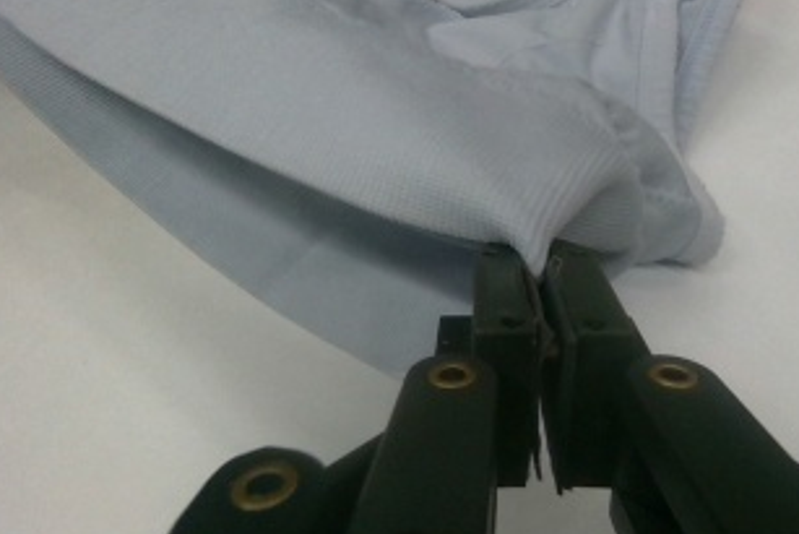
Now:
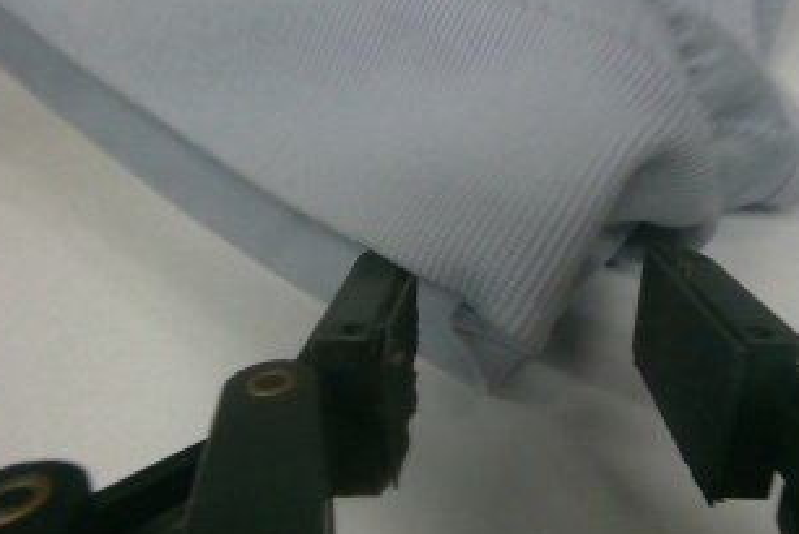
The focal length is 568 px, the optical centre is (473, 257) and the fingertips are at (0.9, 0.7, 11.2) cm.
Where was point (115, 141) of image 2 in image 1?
[136, 186]
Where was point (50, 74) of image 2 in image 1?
[86, 125]
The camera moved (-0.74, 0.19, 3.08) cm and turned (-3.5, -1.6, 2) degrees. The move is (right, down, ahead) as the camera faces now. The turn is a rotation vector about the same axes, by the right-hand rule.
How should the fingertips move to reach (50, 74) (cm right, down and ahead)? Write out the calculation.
Match in image 1: (86, 125)
Lens distortion: small
Without the rotation = (86, 125) rotated by (3.5, 1.6, -2) degrees = (98, 104)
Disparity in x = 98 − 50 = 48 px
Pixels from centre = 98 − 473 = -375 px
Depth = (focal length × move right − pixels from centre × move ahead) ÷ disparity = (568 × (-0.74) − (-375) × 3.08) ÷ 48 = (-420.32 − (-1155)) ÷ 48 = 734.68 ÷ 48 = 15.3 cm
Right of the camera = (x − centre x) × depth ÷ focal length = (50 − 473) × 15.3 ÷ 568 = -11.4 cm
Down from the camera = (y − centre y) × depth ÷ focal length = (74 − 257) × 15.3 ÷ 568 = -4.9 cm
From the fingertips = (right, down, depth) − fingertips = (-11.4, -4.9, 15.3) − (0.9, 0.7, 11.2) = (-12.3, -5.6, 4.1) cm
Between the fingers? no
